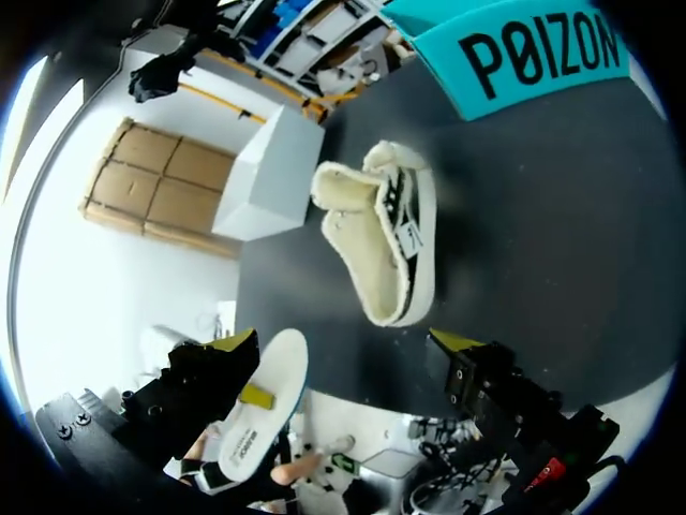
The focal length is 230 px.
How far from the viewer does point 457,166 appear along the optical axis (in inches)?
10.29

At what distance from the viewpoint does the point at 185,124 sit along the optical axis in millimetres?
1333

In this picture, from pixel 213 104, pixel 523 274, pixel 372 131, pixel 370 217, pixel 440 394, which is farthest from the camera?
pixel 213 104

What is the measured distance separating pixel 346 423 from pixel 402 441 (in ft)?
1.498

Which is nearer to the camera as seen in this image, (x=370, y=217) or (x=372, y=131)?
(x=370, y=217)

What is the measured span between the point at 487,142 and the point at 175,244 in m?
1.651

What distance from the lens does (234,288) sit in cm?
149.1

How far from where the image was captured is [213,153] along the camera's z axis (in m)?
1.419

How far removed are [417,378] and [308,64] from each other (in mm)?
2505

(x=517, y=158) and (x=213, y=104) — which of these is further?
(x=213, y=104)

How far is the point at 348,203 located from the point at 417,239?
9.4cm

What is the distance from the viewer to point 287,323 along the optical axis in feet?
1.518

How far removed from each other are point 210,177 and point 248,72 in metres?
1.052

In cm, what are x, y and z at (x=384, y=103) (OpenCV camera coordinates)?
(8.9, -32.6, 40.7)

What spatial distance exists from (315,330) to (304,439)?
1.620 metres

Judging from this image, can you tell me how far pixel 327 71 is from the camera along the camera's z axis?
1.873 m

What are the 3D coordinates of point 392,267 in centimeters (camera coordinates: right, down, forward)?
(6.1, 1.6, 27.4)

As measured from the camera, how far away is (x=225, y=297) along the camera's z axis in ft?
4.721

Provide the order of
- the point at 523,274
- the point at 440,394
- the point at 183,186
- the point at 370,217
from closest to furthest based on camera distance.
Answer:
1. the point at 523,274
2. the point at 440,394
3. the point at 370,217
4. the point at 183,186

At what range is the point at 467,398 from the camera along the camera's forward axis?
58mm

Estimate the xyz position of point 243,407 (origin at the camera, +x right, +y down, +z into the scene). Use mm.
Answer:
(-135, 207, 236)

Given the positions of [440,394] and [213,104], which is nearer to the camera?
[440,394]

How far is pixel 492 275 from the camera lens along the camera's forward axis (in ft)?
0.670
